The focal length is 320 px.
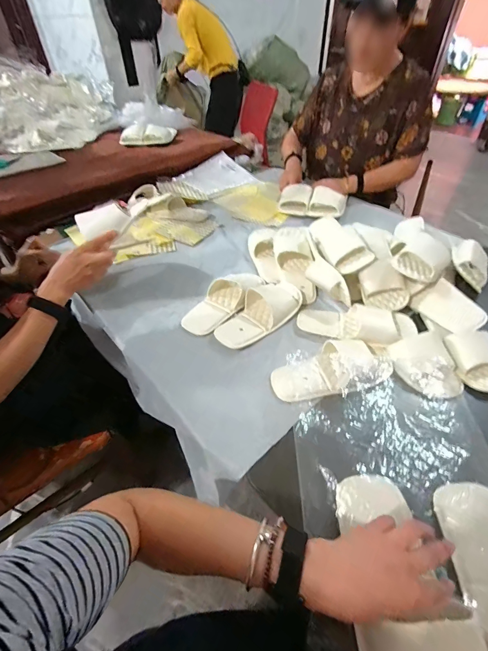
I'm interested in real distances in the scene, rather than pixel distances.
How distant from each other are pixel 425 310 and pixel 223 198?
820 millimetres

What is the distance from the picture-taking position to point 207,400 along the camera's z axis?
1.904ft

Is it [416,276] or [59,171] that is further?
[59,171]

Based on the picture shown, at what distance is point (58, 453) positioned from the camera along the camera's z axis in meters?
0.756

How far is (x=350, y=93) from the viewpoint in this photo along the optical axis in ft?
3.842

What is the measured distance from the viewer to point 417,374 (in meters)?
0.545

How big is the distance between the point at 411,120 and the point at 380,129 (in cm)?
9.8

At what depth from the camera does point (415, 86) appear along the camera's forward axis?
42.31 inches

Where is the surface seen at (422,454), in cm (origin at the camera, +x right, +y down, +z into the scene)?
(25.5, 18.5, 45.3)

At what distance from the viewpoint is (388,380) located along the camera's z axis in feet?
1.799

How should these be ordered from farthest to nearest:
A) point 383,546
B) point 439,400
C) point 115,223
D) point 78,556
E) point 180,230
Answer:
point 180,230, point 115,223, point 439,400, point 383,546, point 78,556

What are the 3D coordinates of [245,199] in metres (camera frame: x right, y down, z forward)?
(0.007, -0.489, 1.228)

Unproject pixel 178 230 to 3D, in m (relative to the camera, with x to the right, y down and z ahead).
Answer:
(-0.209, -0.303, 1.011)

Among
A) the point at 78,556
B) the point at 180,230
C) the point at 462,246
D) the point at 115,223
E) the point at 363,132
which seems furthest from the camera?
the point at 363,132

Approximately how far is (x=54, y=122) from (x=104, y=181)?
0.555 metres

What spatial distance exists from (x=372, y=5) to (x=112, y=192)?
0.962m

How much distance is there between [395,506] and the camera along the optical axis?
0.426m

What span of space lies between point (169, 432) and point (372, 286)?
28.61 inches

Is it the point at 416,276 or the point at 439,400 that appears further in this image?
the point at 416,276

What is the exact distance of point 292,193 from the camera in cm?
113.5

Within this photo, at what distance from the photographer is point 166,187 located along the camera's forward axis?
1.174 m

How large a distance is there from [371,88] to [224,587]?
5.569 ft

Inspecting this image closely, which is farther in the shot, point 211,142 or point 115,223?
point 211,142
